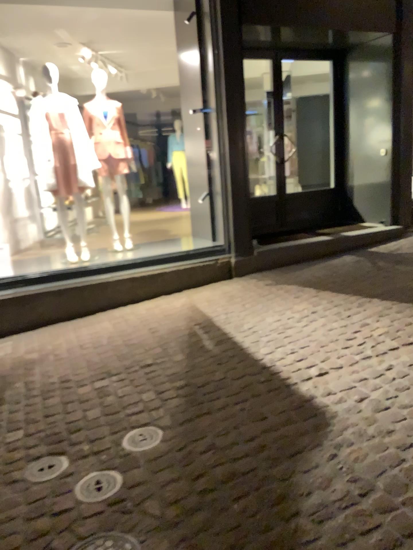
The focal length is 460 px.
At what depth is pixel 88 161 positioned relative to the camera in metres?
4.62

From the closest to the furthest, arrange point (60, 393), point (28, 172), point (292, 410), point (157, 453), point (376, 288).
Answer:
point (157, 453), point (292, 410), point (60, 393), point (376, 288), point (28, 172)

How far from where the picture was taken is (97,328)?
3943 millimetres

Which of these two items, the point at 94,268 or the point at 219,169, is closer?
the point at 94,268

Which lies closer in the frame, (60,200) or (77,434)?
(77,434)

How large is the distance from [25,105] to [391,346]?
148 inches

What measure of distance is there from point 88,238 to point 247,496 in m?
3.48

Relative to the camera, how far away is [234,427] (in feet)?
7.60

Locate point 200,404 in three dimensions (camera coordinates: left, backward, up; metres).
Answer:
(0.03, -2.59, -0.76)

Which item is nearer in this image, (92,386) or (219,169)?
(92,386)

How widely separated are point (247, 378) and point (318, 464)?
2.89 ft

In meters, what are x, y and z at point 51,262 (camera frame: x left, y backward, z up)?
(1.47, -4.41, 0.07)

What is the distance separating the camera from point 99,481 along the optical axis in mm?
2049

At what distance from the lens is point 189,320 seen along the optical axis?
3.86 meters

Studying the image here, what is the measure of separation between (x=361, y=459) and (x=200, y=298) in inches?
101

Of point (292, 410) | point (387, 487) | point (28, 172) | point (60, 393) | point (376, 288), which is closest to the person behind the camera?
point (387, 487)

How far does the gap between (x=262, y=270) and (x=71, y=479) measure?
3.28 metres

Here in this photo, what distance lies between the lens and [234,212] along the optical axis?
15.7ft

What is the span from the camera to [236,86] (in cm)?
465

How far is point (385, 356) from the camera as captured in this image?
280 centimetres

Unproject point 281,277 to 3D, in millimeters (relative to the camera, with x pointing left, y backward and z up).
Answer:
(-761, -4617, -82)

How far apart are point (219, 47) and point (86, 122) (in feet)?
4.94

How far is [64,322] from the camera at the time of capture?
4203mm
